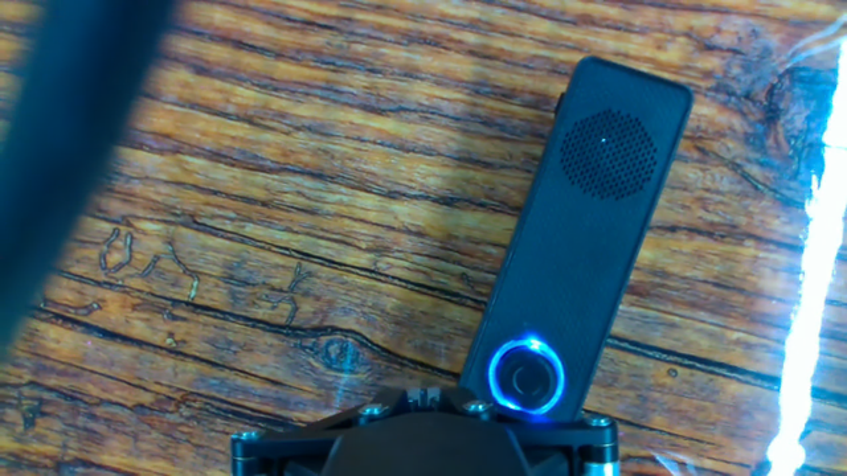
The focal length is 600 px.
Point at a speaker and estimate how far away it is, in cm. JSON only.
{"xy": [622, 110], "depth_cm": 29.0}
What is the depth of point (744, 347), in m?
0.348
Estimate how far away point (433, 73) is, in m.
0.348
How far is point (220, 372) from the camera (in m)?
0.344
